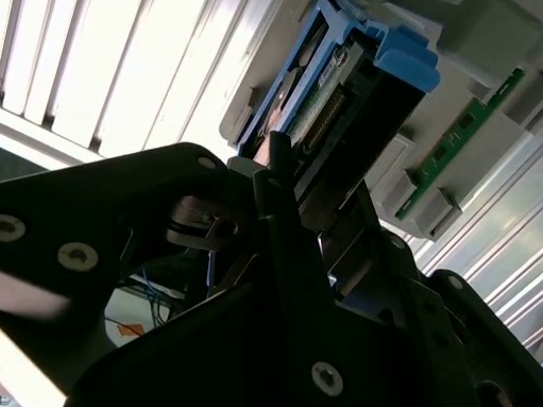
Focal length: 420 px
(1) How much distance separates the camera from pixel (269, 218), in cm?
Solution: ~9.8 cm
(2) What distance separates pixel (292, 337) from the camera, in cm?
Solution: ~7.1 cm
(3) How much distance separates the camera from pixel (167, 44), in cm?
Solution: ~30.8 cm
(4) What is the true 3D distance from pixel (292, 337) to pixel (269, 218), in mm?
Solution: ~34 mm
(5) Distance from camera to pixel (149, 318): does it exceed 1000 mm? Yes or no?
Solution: yes
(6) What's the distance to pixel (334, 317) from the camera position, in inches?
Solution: ~3.2 in
